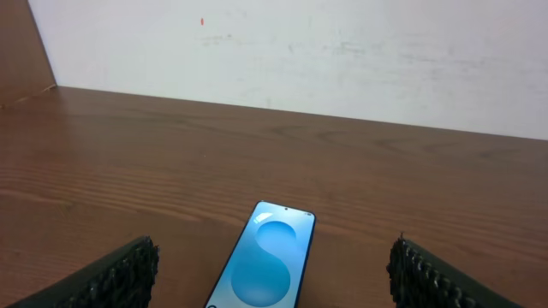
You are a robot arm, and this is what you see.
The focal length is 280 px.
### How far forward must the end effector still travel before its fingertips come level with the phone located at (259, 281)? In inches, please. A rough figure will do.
The phone located at (259, 281) is 4 in ahead.

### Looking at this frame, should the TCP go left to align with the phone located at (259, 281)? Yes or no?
Yes

